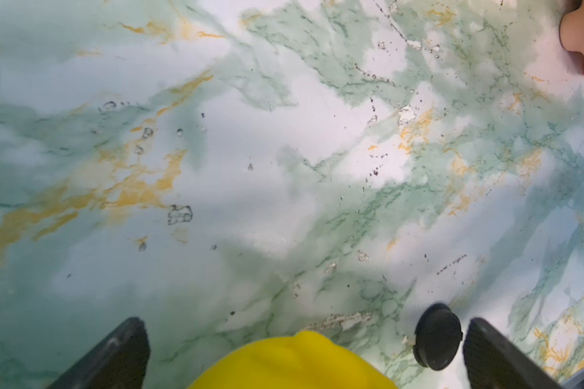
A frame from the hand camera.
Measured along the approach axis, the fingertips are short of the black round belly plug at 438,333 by 6.5 centimeters.
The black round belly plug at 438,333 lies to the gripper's right.
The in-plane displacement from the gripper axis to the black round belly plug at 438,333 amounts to 8.2 centimeters to the right and 8.9 centimeters down.
